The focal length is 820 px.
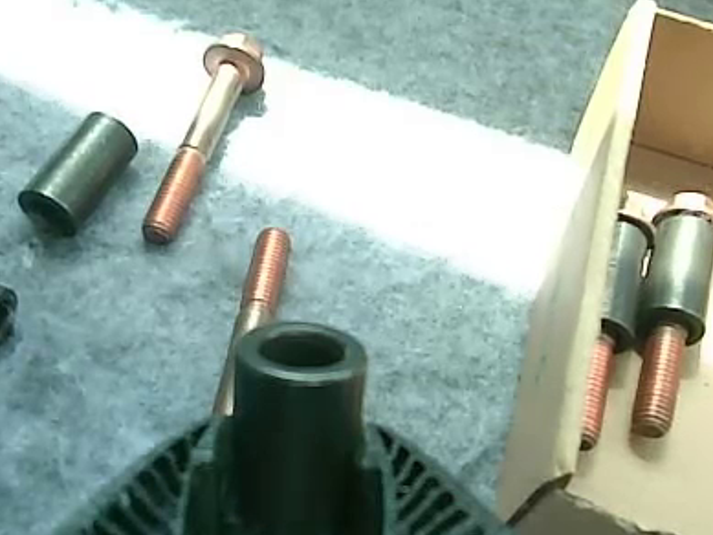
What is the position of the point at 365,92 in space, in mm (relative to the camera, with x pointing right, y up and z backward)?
(3, 57, -272)

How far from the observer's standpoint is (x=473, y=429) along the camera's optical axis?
20.6 cm

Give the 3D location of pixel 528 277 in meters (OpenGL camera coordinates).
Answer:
(0.049, -0.003, -0.236)

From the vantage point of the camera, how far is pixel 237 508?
0.384ft

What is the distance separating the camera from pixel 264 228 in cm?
23.4

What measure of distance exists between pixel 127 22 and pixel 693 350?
20.3 centimetres

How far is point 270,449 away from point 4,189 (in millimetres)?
152

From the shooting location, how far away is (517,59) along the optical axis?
29.2 cm

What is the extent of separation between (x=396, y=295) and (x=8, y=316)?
100 millimetres

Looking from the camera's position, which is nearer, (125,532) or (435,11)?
(125,532)

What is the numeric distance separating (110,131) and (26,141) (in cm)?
3.0

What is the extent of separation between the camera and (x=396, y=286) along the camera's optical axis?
0.749 feet

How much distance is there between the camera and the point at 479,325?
224 mm

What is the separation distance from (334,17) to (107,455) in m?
0.17

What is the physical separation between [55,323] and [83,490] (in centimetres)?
4.5

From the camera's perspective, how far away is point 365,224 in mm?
240

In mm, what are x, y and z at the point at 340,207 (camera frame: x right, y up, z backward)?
(-5, 17, -242)

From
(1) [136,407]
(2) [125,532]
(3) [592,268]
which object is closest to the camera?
(2) [125,532]

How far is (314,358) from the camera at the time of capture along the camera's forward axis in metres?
0.13

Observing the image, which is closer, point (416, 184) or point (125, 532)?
point (125, 532)

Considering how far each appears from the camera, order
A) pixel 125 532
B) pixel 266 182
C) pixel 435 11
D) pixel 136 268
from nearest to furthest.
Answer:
pixel 125 532, pixel 136 268, pixel 266 182, pixel 435 11

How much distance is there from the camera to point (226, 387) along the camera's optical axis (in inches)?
7.72

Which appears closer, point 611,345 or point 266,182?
point 611,345
